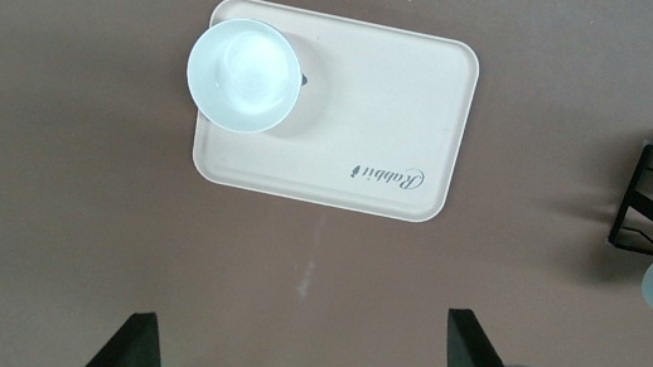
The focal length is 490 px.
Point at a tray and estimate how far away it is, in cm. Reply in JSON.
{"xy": [367, 143], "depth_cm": 57.8}
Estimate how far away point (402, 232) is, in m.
0.605
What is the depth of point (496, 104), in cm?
56.4
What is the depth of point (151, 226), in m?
0.613
